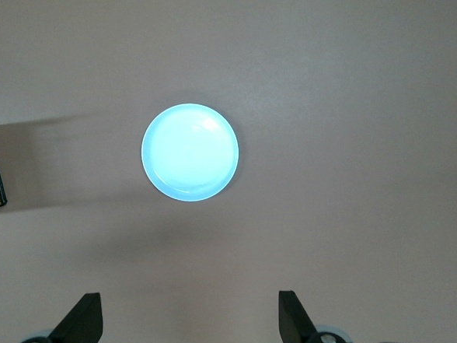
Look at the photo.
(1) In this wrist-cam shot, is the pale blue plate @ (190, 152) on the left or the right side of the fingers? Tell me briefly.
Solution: Easy: left.
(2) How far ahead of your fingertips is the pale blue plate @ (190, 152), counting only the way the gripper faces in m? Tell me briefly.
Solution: Roughly 0.437 m ahead of the tips.
